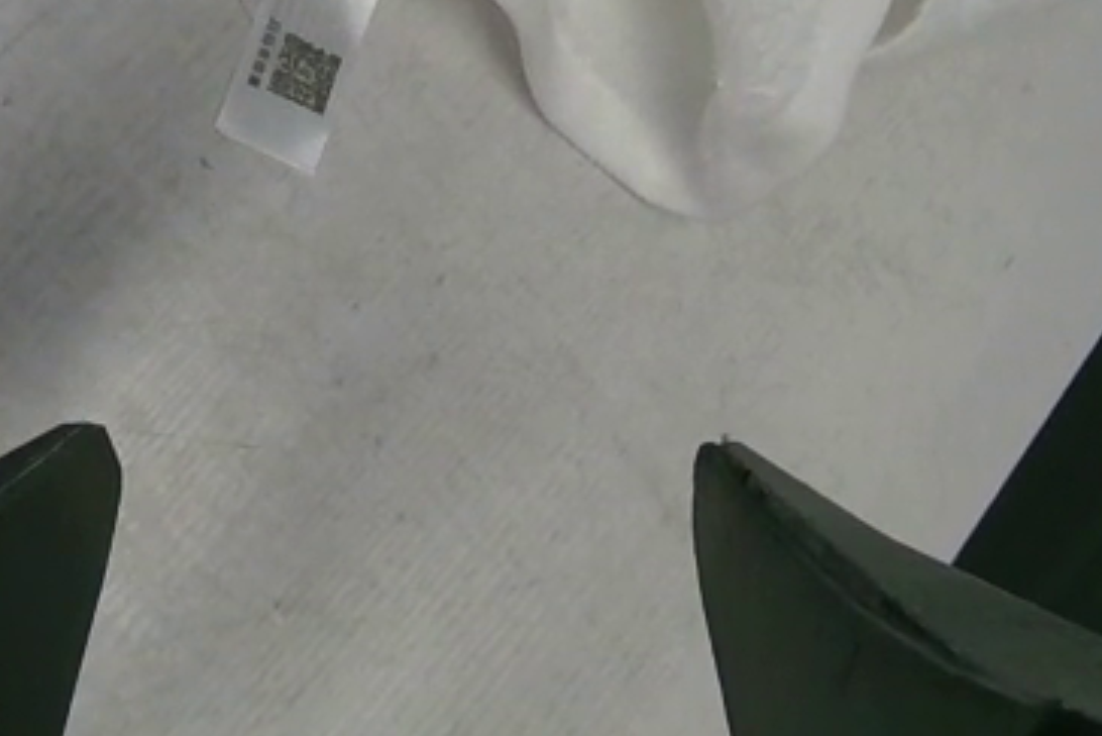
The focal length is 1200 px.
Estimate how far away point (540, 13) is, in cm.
29.0
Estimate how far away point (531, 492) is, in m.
0.316
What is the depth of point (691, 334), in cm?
33.6
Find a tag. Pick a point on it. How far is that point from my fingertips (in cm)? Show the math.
Where the fingertips would meet: pixel (398, 463), depth ≈ 14.9 cm
Tag: pixel (310, 25), depth ≈ 27.5 cm
Ahead = object depth - fingertip depth = 27.5 - 14.9 = 12.6 cm
Right of the fingertips ≈ -2.5 cm
Down from the fingertips ≈ -8.6 cm
Straight-line distance = √(ahead² + right² + down²) = √(12.6² + (-2.5)² + (-8.6)²) = 15.5 cm
